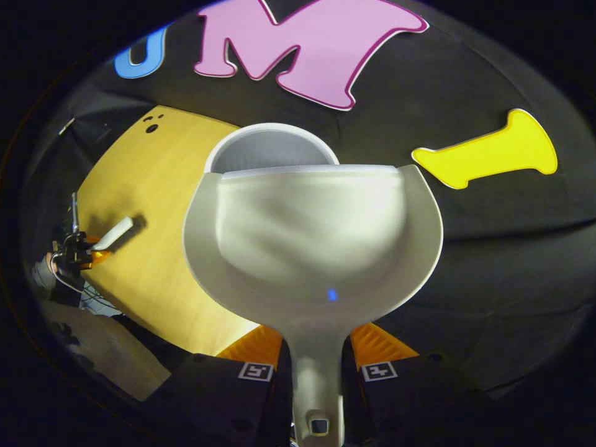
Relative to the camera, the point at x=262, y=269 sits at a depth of 157 millimetres.
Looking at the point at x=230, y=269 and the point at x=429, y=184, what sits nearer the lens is the point at x=230, y=269.
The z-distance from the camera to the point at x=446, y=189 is 368 millimetres.
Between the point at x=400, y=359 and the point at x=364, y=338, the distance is 31 millimetres.
